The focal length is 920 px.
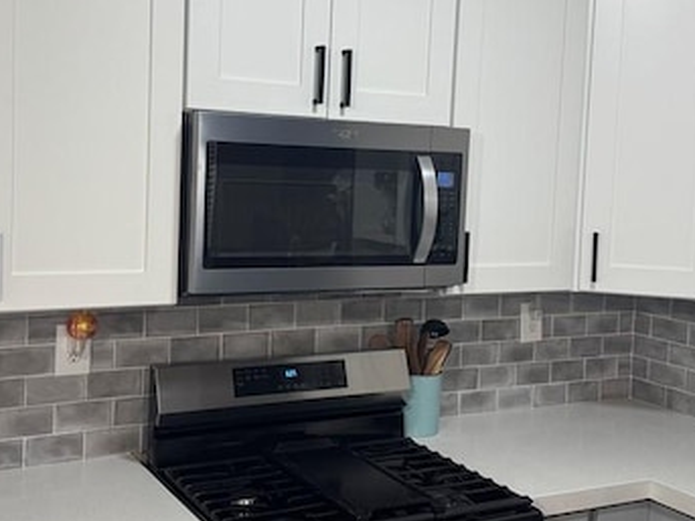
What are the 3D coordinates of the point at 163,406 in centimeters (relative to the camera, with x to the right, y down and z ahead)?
(-44, 35, 219)

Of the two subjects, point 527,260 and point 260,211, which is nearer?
point 260,211

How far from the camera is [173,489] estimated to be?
2.07 metres

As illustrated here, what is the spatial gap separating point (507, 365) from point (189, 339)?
1057 millimetres

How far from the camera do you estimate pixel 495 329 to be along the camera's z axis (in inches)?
112

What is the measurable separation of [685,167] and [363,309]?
3.06 ft

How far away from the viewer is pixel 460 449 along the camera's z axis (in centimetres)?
248

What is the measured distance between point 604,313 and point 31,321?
1833 millimetres

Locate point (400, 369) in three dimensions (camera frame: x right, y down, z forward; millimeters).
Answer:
(141, 297, 2531)

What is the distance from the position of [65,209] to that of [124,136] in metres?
0.19

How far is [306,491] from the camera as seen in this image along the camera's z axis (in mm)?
2068

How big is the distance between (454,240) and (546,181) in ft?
1.16

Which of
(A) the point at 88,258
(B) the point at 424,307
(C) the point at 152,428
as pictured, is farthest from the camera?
(B) the point at 424,307

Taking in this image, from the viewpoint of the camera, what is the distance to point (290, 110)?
6.71 feet

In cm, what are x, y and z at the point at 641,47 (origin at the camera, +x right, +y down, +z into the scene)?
(78, -57, 248)

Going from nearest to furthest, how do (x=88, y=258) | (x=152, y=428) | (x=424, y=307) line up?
(x=88, y=258), (x=152, y=428), (x=424, y=307)

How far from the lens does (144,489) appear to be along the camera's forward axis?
205 centimetres

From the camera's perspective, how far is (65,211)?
1830 mm

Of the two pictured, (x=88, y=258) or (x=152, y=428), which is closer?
(x=88, y=258)

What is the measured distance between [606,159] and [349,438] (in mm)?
1021

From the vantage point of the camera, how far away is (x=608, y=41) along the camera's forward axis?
2.49 m

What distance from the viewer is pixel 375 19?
2.13 meters
